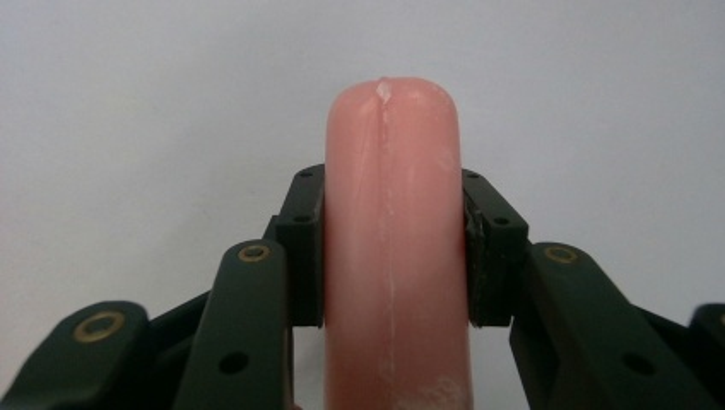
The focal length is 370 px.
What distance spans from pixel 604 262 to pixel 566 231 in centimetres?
1.8

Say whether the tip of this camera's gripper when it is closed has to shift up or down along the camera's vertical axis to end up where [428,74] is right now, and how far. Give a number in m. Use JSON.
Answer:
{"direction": "up", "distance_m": 0.052}

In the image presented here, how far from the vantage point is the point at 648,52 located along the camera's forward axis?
0.166 meters

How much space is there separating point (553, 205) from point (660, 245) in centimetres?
4.6

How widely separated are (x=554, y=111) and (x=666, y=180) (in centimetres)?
5.3

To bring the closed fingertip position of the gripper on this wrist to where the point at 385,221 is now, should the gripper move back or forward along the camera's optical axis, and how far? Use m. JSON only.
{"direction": "back", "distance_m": 0.038}

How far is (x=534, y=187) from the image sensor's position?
0.496 ft

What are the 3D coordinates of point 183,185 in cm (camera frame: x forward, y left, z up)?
(14.7, 7.1, 0.8)

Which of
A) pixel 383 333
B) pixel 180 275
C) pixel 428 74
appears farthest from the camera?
pixel 428 74

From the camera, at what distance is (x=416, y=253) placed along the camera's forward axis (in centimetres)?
6.9

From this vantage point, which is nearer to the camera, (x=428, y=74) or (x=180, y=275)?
(x=180, y=275)

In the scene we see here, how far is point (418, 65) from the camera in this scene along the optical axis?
16.1cm

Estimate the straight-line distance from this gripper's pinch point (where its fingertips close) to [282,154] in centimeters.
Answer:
6.0

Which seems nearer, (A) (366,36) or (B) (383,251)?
(B) (383,251)

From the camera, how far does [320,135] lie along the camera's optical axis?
154mm

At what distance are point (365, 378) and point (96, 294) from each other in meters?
0.121

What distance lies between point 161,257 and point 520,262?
5.01 inches

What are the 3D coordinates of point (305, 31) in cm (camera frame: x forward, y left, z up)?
(16.4, 2.6, 7.7)

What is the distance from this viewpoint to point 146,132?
152 millimetres

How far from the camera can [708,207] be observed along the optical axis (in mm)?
152

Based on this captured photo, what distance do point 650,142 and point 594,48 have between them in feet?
0.159

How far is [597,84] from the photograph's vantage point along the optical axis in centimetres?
16.2

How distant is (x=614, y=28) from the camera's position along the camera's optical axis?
168mm

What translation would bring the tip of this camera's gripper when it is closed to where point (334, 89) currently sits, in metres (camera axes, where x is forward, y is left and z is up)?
(0.051, 0.017, 0.045)

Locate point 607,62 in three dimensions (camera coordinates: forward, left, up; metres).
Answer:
(0.164, -0.109, 0.064)

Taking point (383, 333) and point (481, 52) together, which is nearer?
point (383, 333)

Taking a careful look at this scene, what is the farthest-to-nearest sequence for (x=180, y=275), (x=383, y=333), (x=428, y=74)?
(x=428, y=74) → (x=180, y=275) → (x=383, y=333)
